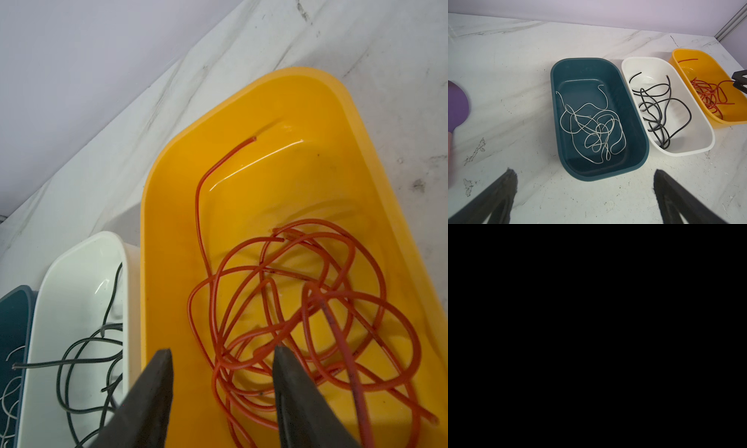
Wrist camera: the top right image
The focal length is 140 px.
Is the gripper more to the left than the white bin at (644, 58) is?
yes
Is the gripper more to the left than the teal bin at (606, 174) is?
yes
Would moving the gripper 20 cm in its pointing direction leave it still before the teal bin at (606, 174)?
no
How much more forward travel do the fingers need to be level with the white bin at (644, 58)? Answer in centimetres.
32.8 cm
